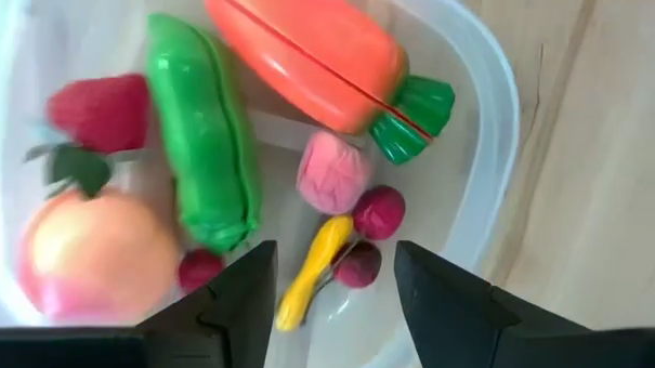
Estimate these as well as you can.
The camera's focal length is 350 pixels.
Q: The strawberry at (97, 108): which way does the orange carrot at (309, 54) have to move to get there, right or left?
A: left
Q: hand right of the green pod at (206, 152)? Write 1 for yes and 0 for no.
A: 1
Q: Ignoring left and right, is the green pod at (206, 152) up or down from the orange carrot at (309, 54) in the picture?
A: down
